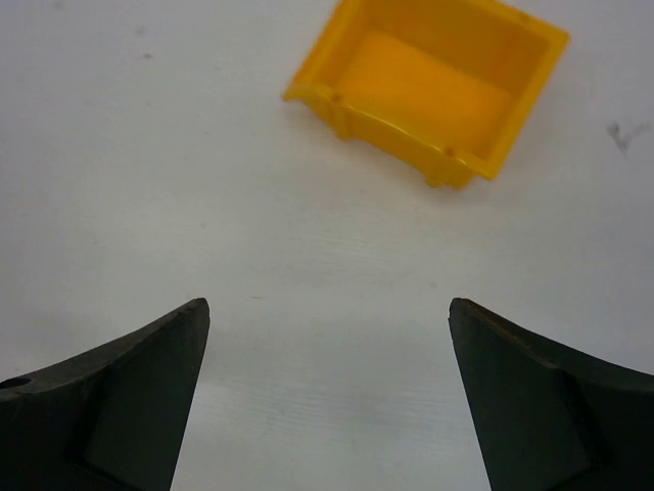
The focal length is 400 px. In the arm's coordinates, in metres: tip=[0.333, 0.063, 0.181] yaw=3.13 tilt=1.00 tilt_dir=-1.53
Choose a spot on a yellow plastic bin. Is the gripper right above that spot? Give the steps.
Yellow plastic bin: pixel (434, 81)
Going straight down, the gripper lands at: (351, 300)
Gap right in the picture ≈ 0.075 m
Gap up in the picture ≈ 0.196 m
Picture right, in the arm's axes = (cos(yaw), sin(yaw)) = (cos(3.13), sin(3.13)) = (-1.000, 0.012)
Picture up, in the arm's axes = (-sin(yaw), cos(yaw)) = (-0.012, -1.000)
Move = gap right * picture right + gap up * picture up = 0.075 * (-1.000, 0.012) + 0.196 * (-0.012, -1.000) = (-0.077, -0.195) m
New position = tip + move = (0.333, 0.063) + (-0.077, -0.195) = (0.256, -0.132) m
Distance to move = sqrt((-0.077)^2 + (-0.195)^2) = 0.210 m
Lined up (within 0.02 m)? 0.210 >= 0.02, so no
